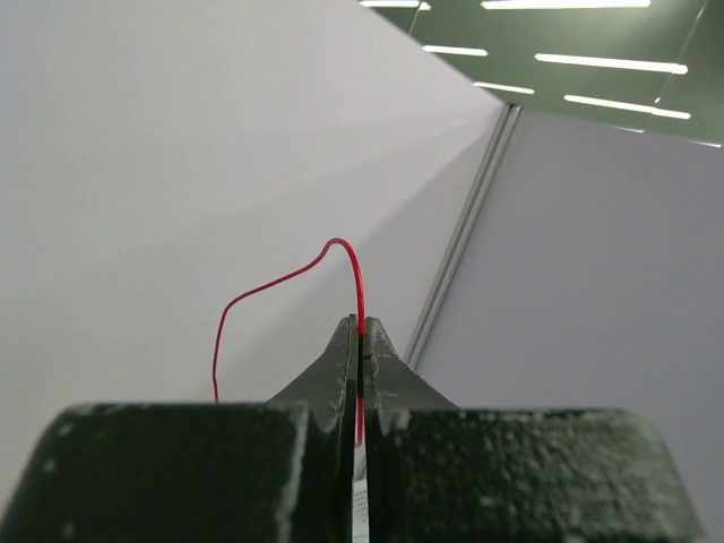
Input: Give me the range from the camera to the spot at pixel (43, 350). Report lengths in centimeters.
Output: Maybe 50.8 cm.
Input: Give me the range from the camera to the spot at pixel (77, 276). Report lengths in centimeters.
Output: Maybe 50.0 cm.
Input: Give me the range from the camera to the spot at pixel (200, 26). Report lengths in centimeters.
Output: Maybe 47.1 cm.
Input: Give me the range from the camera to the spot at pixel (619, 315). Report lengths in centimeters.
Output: Maybe 72.6 cm.
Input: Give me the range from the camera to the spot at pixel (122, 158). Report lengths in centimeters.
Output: Maybe 48.0 cm.
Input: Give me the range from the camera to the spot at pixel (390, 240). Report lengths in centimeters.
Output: Maybe 80.8 cm.
